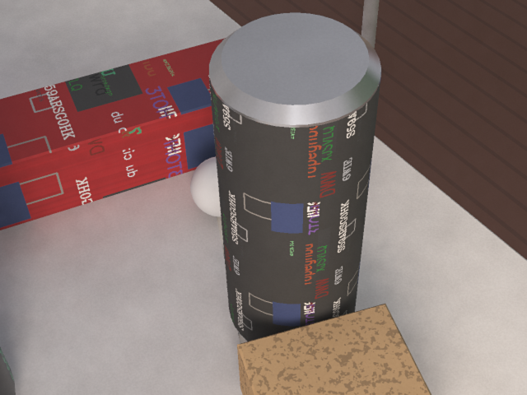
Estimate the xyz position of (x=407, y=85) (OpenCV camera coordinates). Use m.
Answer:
(0.300, -0.235, 1.726)

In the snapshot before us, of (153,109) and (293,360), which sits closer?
(293,360)

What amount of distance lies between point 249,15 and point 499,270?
5.281 ft

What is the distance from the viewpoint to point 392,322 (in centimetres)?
30.6

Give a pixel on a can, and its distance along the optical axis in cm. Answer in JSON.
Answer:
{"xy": [292, 167], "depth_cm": 25.0}

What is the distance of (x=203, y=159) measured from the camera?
0.404m

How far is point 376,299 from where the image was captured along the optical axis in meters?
0.354

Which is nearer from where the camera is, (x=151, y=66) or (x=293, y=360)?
(x=293, y=360)

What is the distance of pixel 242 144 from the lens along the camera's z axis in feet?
0.821

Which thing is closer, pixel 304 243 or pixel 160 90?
pixel 304 243

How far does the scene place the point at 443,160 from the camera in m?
1.577

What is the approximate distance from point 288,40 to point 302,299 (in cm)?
9.7

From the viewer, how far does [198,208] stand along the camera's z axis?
390 mm

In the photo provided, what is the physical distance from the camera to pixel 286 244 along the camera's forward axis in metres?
0.277

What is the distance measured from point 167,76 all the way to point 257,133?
0.535 feet

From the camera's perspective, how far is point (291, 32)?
260 mm

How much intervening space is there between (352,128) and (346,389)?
0.097m

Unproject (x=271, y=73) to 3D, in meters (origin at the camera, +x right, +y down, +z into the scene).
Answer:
(0.002, -0.037, 0.246)
